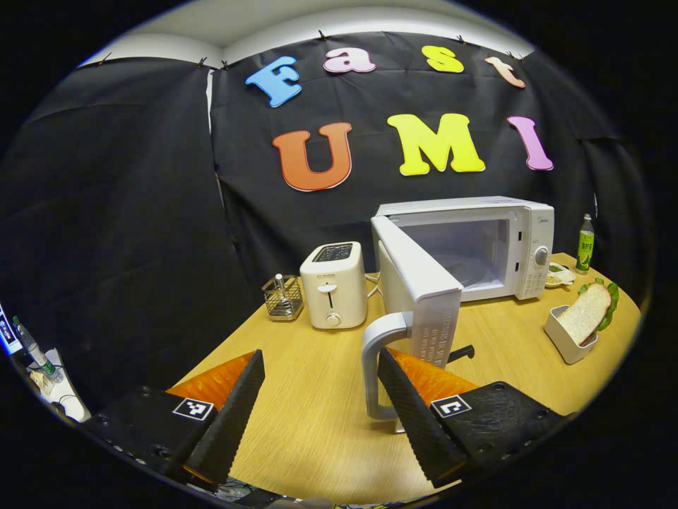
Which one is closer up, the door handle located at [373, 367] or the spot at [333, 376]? The door handle located at [373, 367]
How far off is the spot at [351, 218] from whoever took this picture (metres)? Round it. About 0.78 m
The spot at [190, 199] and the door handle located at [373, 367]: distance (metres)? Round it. About 0.79 m
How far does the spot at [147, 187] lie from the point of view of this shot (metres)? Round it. About 0.49 m
